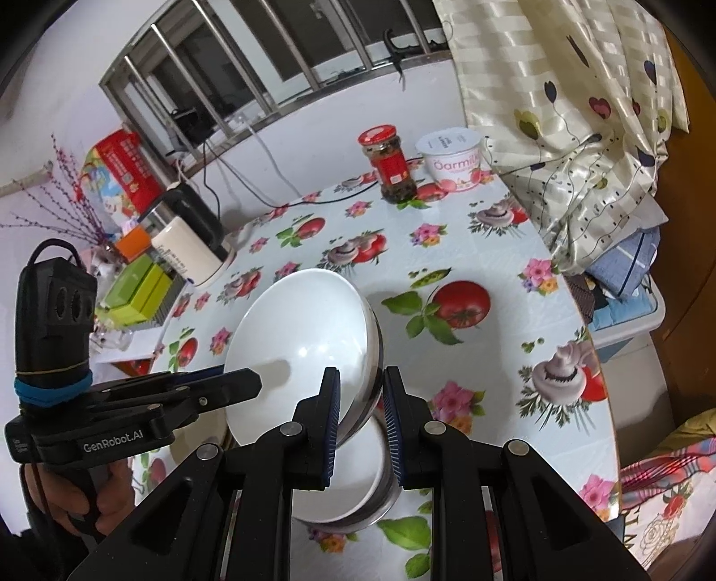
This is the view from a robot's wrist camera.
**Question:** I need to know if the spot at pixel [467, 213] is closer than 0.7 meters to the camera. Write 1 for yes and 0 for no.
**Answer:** 1

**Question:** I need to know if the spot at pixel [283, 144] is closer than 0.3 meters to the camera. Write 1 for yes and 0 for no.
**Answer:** 0

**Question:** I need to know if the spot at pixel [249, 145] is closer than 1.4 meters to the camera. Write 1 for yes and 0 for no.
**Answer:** 1

